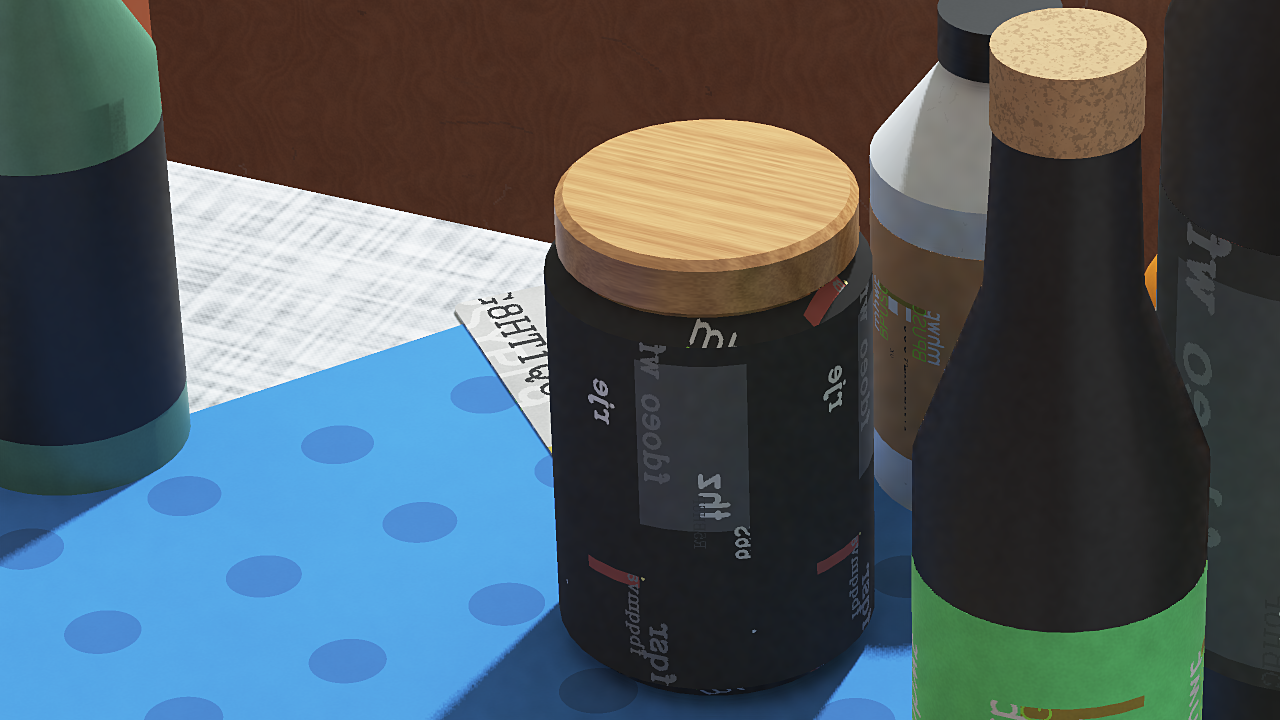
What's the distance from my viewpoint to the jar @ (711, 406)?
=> approximately 109.9cm
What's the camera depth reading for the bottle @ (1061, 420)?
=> approximately 94.8cm
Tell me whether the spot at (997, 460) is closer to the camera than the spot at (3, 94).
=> yep
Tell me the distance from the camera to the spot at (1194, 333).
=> approximately 104.4cm
